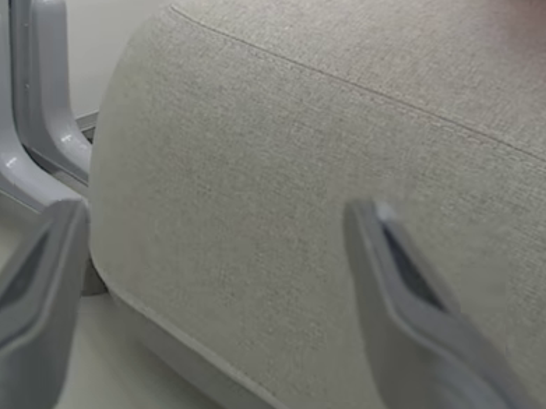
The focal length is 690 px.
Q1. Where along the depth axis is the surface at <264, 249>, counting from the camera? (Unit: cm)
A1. 41.2 centimeters

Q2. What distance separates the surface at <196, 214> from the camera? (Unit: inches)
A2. 17.3 inches

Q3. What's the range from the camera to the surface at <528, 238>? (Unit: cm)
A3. 32.5 centimeters

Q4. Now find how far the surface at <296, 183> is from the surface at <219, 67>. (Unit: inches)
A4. 3.5 inches

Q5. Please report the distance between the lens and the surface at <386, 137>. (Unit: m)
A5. 0.359 meters

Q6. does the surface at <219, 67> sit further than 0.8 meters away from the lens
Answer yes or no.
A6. no

